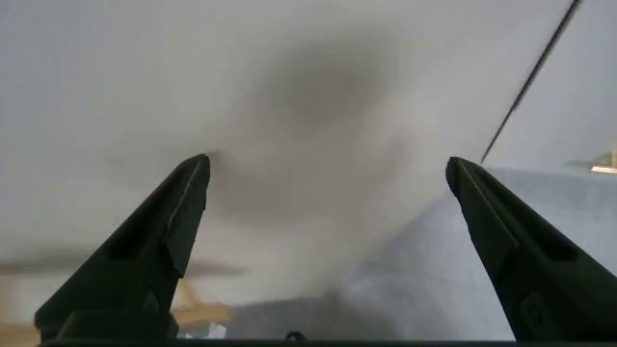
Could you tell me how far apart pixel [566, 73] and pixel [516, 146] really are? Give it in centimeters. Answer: About 18.4 cm.
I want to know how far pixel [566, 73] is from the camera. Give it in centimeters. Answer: About 32.0 cm.
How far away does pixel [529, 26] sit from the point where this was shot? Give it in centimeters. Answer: About 27.7 cm.
